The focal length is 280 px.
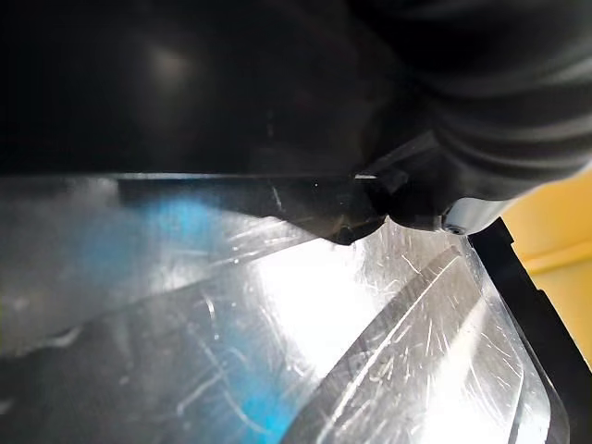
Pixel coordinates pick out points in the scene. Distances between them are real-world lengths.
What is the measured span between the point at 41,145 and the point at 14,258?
26 mm

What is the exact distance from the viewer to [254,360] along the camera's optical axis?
0.086 m

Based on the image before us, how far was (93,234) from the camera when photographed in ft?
0.232

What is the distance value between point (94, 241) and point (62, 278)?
11 millimetres

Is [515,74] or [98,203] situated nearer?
[515,74]

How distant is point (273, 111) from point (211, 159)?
24 millimetres

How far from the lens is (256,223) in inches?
3.89

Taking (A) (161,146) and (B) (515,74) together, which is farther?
(A) (161,146)

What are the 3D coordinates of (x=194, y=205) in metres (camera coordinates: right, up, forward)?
(-0.033, 0.007, 0.086)

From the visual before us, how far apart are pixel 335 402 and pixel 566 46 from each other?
10.8 cm

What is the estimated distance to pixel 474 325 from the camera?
14.0 cm

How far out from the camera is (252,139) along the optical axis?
0.282ft

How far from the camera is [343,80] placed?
60 millimetres

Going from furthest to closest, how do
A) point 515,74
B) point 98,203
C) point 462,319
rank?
1. point 462,319
2. point 98,203
3. point 515,74

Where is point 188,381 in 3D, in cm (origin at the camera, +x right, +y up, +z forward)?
(-3.0, -4.0, 7.2)

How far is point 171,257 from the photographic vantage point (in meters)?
0.080

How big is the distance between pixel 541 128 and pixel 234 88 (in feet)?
0.237

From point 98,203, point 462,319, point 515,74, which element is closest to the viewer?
point 515,74

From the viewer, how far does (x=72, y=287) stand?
0.212 feet

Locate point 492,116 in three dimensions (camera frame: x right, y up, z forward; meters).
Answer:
(0.039, 0.023, 0.057)

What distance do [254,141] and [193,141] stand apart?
1.8 cm

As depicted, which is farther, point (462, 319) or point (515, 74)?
point (462, 319)

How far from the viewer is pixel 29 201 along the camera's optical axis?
0.210ft
